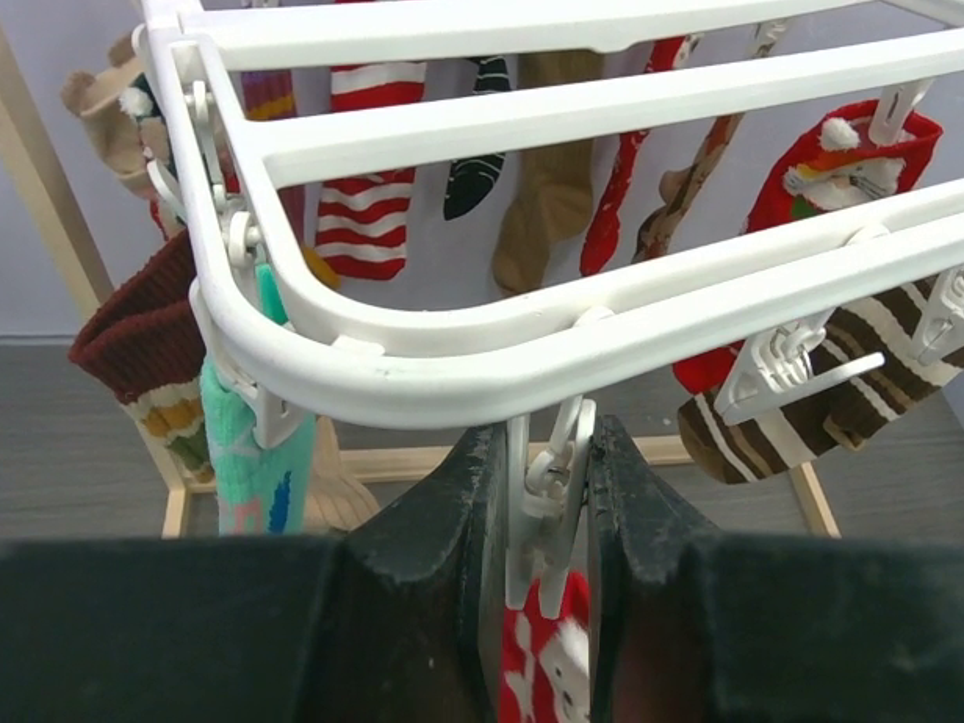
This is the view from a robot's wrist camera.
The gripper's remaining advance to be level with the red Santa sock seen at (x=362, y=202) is 32.3 centimeters.
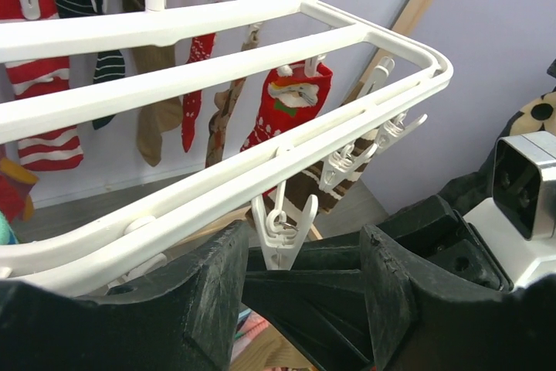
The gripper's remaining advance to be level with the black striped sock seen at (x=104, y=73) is 31.1 centimeters.
